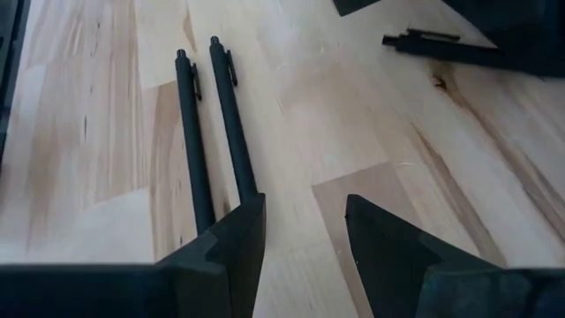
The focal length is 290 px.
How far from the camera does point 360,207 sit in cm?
9.1

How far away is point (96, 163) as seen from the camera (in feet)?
0.569

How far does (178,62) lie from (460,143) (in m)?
0.177

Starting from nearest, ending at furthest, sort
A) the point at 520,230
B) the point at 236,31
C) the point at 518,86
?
the point at 520,230 < the point at 518,86 < the point at 236,31

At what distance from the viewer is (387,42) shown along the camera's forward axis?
0.595 feet

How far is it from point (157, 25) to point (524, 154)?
25.2cm

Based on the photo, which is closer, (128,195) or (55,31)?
(128,195)

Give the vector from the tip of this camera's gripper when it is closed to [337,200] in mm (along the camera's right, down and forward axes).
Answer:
(18, 3, 35)

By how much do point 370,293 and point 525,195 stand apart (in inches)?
4.02

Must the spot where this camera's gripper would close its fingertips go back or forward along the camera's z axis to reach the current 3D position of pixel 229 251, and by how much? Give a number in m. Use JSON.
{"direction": "back", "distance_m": 0.046}

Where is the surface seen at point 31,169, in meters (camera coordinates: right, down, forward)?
(-0.156, 0.007, 0.178)

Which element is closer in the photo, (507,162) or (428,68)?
(507,162)

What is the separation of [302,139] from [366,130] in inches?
1.41

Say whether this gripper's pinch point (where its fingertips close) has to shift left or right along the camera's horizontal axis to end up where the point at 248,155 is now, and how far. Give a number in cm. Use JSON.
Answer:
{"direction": "left", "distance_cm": 2.9}

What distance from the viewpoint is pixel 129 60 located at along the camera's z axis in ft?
0.685

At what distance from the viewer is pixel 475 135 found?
149 millimetres

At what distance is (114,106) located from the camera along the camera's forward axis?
0.629 ft

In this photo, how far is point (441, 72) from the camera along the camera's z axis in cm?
16.8

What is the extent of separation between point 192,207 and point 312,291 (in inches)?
2.91

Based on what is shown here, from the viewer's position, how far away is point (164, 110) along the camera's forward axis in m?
0.184

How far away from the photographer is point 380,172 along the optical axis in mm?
147

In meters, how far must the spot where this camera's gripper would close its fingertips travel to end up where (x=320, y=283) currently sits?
0.043

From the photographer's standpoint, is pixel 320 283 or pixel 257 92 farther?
pixel 257 92

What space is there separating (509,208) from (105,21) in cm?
30.1

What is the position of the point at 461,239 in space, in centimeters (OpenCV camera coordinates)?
(8.1, 3.7, 12.9)

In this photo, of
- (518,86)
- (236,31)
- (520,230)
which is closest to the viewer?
(520,230)

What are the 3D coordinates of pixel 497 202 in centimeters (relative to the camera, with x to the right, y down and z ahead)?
(10.1, 2.1, 13.3)
